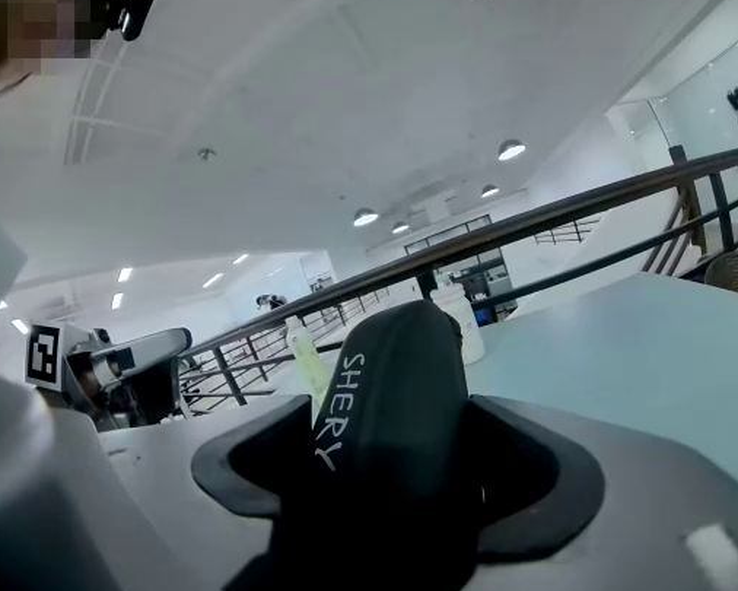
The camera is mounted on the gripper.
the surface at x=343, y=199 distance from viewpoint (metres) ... 5.39
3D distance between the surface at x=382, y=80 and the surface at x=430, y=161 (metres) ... 3.01
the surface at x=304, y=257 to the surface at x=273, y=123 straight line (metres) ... 4.52
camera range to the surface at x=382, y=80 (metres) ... 2.47
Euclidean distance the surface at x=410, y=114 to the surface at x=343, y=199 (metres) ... 2.63
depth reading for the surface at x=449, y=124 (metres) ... 3.84
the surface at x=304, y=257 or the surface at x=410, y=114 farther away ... surface at x=304, y=257
